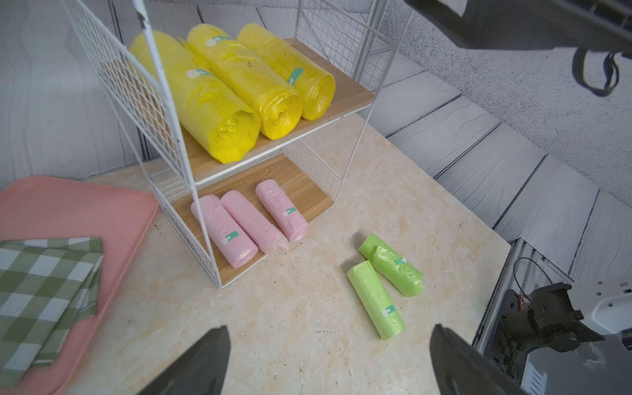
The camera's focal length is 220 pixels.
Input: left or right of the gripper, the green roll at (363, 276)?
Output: right
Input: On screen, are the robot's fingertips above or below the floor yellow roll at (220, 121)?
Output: below
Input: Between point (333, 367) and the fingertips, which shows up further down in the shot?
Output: point (333, 367)
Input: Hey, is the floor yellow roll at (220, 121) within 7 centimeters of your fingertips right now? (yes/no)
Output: no
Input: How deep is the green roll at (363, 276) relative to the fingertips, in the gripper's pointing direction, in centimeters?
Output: 25 centimeters
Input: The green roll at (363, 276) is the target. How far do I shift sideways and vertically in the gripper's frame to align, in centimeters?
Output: right: 7 centimeters and down: 20 centimeters
